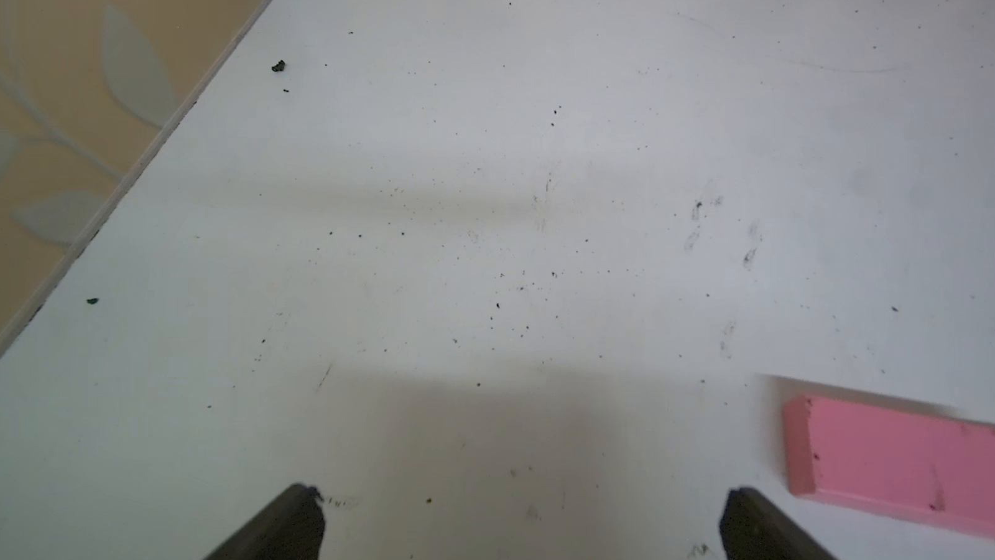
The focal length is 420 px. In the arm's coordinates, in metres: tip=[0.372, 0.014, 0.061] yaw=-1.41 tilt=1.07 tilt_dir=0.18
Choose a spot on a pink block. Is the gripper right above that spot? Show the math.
Pink block: at (918, 468)
Going straight down, the gripper lands at: (530, 526)
Offset right in the image ≈ 0.118 m
Offset up in the image ≈ 0.011 m
Image right, in the arm's axes = (cos(yaw), sin(yaw)) = (cos(-1.41), sin(-1.41)) = (0.160, -0.987)
Image up, in the arm's axes = (-sin(yaw), cos(yaw)) = (0.987, 0.160)
Move = offset right × image right + offset up × image up = 0.118 × (0.160, -0.987) + 0.011 × (0.987, 0.160) = (0.030, -0.115) m
New position = tip + move = (0.372, 0.014) + (0.030, -0.115) = (0.402, -0.101) m
Distance to move = √(0.030² + (-0.115)²) = 0.119 m
Lined up (within 0.02 m)? 0.119 ≥ 0.02, so no
